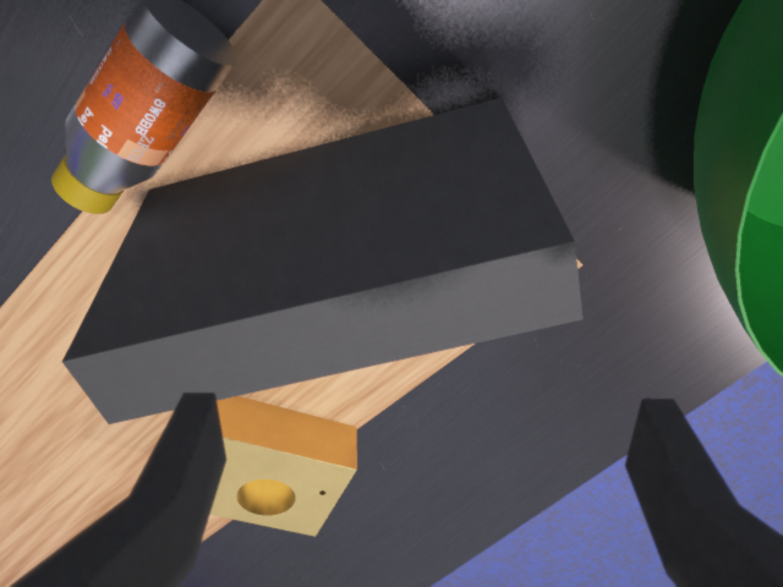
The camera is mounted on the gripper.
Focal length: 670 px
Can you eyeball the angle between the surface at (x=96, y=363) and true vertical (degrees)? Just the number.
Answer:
90
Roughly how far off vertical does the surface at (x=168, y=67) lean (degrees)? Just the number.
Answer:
87
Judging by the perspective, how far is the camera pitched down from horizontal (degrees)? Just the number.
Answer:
53
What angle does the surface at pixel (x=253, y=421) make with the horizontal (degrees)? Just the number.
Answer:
90
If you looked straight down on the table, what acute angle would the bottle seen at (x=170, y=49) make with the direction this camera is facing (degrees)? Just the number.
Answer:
45
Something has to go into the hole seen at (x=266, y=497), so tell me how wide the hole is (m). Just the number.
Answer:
0.039
